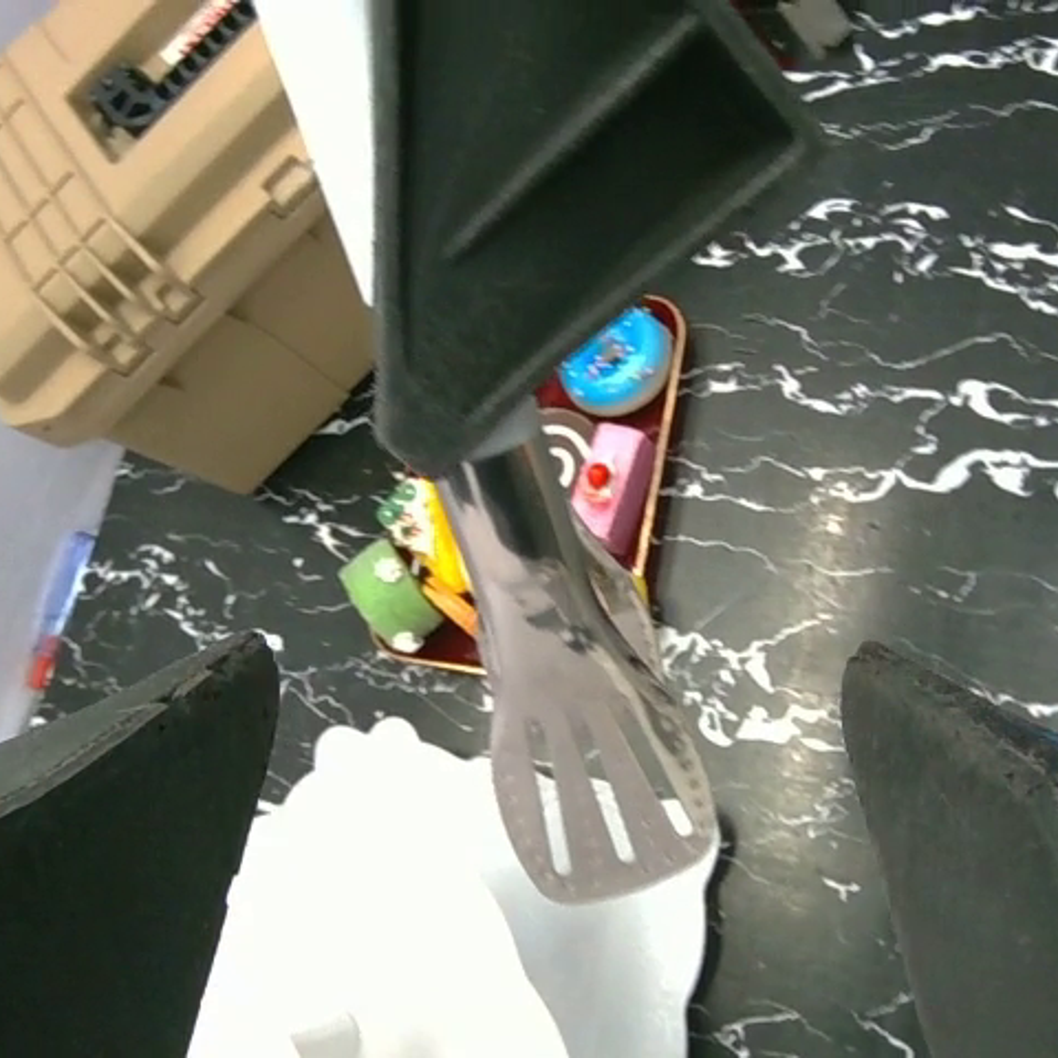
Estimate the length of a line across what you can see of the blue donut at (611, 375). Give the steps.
True size ≈ 6.8 cm
Edges: (577, 404), (669, 332)
Apparent size = √((669 − 577)² + (404 − 332)²) = 117 px
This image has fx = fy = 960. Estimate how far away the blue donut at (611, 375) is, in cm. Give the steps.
Depth = focal length × true size ÷ apparent size = 960 × 6.8 ÷ 117 = 55.8 cm
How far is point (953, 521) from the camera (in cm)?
49.1
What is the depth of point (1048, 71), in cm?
54.5
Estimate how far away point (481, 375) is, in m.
0.148
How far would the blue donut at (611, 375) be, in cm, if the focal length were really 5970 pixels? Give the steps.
Depth = focal length × true size ÷ apparent size = 5970 × 6.8 ÷ 117 = 347.0 cm
